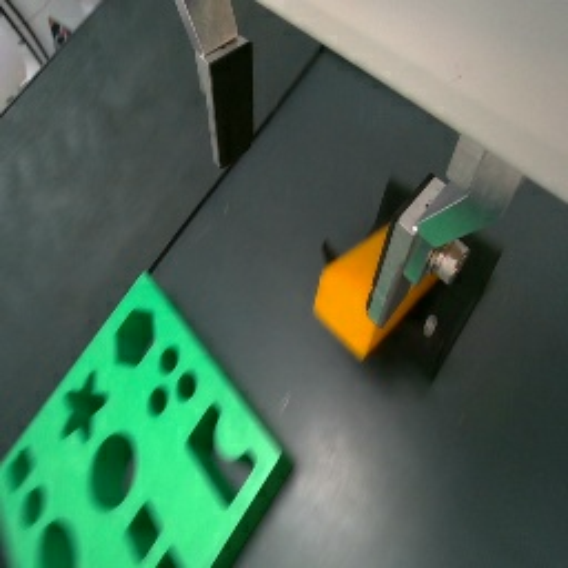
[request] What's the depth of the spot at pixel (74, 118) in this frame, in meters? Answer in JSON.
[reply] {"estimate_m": 0.415}
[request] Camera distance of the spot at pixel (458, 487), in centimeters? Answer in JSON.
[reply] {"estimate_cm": 29.1}
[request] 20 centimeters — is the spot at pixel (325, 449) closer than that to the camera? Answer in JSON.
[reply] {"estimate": false}
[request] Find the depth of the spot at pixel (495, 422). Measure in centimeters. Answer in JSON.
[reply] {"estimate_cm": 29.8}
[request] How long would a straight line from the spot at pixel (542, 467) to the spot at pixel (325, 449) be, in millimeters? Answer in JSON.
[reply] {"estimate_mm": 177}
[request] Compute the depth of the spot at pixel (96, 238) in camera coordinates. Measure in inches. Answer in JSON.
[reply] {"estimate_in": 17.2}
